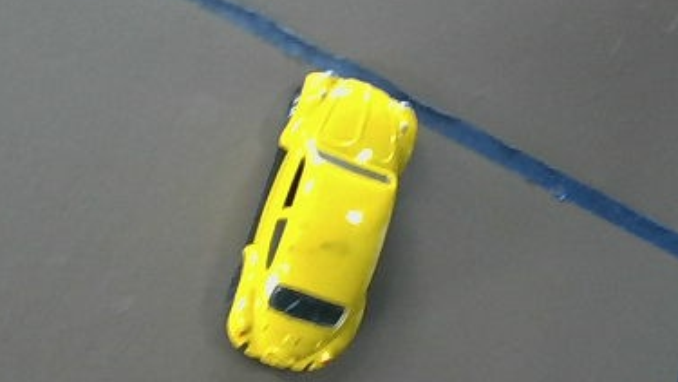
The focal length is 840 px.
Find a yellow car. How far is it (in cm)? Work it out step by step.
Pixel: (301, 283)
Edges: (275, 367), (367, 84)
Size in pixels = √((367 − 275)² + (367 − 84)²) = 298 px
Actual size ≈ 10.6 cm
Depth = focal length × actual size ÷ size in pixels = 840 × 10.6 ÷ 298 = 29.9 cm
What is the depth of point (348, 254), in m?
0.289
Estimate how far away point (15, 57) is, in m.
0.300
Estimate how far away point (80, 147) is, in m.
0.301
